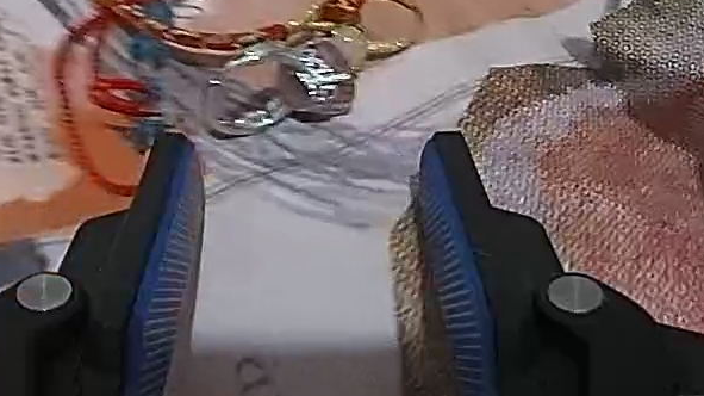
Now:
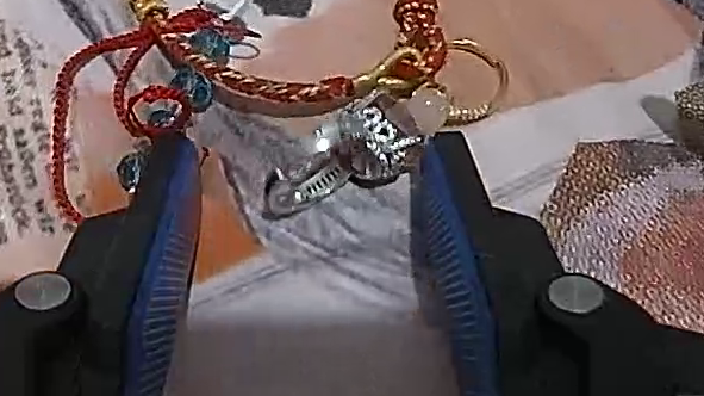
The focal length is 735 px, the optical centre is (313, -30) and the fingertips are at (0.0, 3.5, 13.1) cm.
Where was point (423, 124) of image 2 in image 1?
[349, 60]
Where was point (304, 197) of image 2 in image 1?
[245, 126]
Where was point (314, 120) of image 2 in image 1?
[252, 62]
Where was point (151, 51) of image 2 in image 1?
[110, 26]
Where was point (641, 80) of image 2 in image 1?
[556, 15]
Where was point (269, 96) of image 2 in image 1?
[212, 46]
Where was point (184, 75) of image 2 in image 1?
[139, 40]
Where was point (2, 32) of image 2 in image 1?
out of view
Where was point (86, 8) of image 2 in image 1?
out of view
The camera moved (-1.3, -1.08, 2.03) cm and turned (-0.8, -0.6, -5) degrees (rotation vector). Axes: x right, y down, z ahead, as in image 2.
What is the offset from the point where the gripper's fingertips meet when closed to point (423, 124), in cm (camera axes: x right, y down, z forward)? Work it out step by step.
In image 1: (349, 60)
Lens distortion: small
With the camera's turn undone = (349, 60) rotated by (0.8, 0.6, 5) degrees = (349, 53)
Parallax in x = 349 - 423 = -74 px
Pixels from centre = 349 - 313 = 36 px
Depth = (focal length * move right - pixels from centre * move ahead) / parallax = (735 * (-1.3) - 36 * 2.03) / (-74) = (-955.5 - 73.08) / (-74) = -1028.58 / (-74) = 13.9 cm
Right of the camera = (x - centre x) * depth / focal length = (423 - 313) * 13.9 / 735 = 2.1 cm
Down from the camera = (y - centre y) * depth / focal length = (124 - (-30)) * 13.9 / 735 = 2.9 cm
From the fingertips = (right, down, depth) - fingertips = (2.1, 2.9, 13.9) - (0.0, 3.5, 13.1) = (2.1, -0.6, 0.8) cm
Between the fingers? maybe
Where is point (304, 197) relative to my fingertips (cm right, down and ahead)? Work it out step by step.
In image 1: (245, 126)
Lens distortion: small
With the camera's turn undone = (245, 126) rotated by (0.8, 0.6, 5) degrees = (240, 109)
Parallax in y = 109 - 197 = -88 px
Pixels from centre = 109 - (-30) = 139 px
Depth = (focal length * move down - pixels from centre * move ahead) / parallax = (735 * (-1.08) - 139 * 2.03) / (-88) = (-793.8 - 282.17) / (-88) = -1075.97 / (-88) = 12.2 cm
Right of the camera = (x - centre x) * depth / focal length = (304 - 313) * 12.2 / 735 = -0.1 cm
Down from the camera = (y - centre y) * depth / focal length = (197 - (-30)) * 12.2 / 735 = 3.8 cm
From the fingertips = (right, down, depth) - fingertips = (-0.1, 3.8, 12.2) - (0.0, 3.5, 13.1) = (-0.1, 0.3, -0.9) cm
Between the fingers? yes
